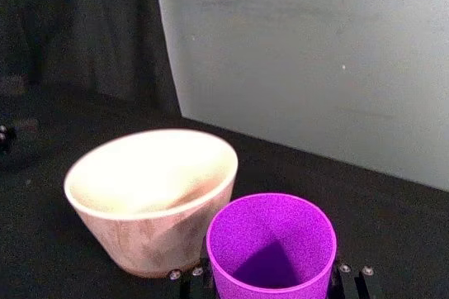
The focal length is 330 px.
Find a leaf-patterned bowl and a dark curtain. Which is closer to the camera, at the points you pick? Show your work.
Leaf-patterned bowl: at (139, 242), depth: about 21.8 cm
Dark curtain: at (65, 11), depth: about 77.6 cm
Depths: 21.8 < 77.6
Answer: leaf-patterned bowl
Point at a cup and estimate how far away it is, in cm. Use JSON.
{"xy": [271, 254], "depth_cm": 16.1}
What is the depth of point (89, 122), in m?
0.542
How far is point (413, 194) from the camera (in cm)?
34.2
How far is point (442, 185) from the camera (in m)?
0.645
